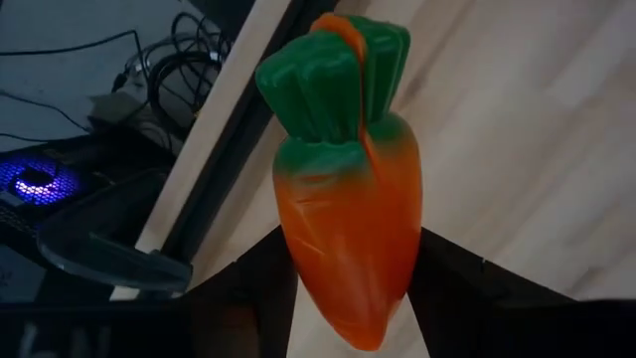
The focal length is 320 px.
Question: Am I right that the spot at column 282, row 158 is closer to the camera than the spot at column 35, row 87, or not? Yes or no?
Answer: yes

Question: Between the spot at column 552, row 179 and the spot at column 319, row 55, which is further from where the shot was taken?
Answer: the spot at column 552, row 179

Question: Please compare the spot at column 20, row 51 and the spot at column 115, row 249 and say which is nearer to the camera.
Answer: the spot at column 115, row 249

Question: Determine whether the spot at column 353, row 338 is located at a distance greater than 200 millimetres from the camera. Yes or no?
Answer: no

